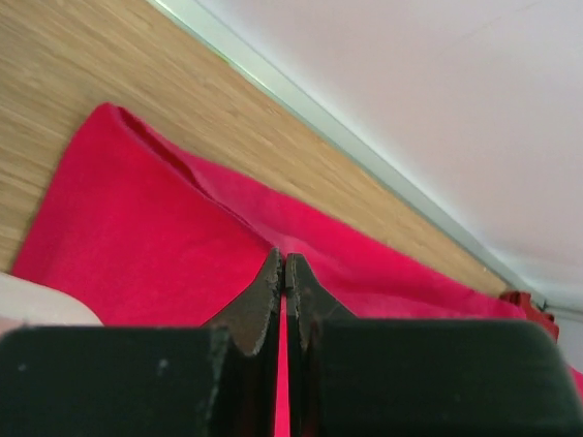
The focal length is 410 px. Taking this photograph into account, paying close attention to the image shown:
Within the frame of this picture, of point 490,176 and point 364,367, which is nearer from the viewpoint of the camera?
point 364,367

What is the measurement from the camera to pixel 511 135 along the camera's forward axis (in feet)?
1.10

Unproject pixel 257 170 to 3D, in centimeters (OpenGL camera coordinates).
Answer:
(-2.8, 4.0, -33.9)

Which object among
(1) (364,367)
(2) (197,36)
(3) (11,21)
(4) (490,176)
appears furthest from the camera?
(4) (490,176)

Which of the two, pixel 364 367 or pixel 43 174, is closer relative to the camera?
pixel 364 367

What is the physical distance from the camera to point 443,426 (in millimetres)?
29

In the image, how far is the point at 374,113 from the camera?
1.225ft

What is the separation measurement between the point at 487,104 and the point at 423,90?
4.9 centimetres

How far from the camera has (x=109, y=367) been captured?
0.105 feet

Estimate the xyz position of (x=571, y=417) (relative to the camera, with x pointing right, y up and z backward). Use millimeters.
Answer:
(21, -15, -30)

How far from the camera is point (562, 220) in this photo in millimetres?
456

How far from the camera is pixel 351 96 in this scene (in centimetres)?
36.1

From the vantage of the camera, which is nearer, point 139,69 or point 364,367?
point 364,367

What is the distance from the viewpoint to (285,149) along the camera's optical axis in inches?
14.05

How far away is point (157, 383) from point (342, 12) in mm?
283

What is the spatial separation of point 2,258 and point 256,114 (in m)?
0.20

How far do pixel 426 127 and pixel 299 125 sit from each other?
0.381 ft

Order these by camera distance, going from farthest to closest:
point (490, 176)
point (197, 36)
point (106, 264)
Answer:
point (490, 176) → point (197, 36) → point (106, 264)

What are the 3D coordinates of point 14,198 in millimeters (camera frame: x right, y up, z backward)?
(-158, 11, -231)

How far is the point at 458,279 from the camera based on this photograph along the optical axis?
57.5 centimetres

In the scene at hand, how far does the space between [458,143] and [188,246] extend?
10.20 inches

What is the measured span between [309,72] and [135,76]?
14.6 centimetres

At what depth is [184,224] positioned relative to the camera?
0.30 meters
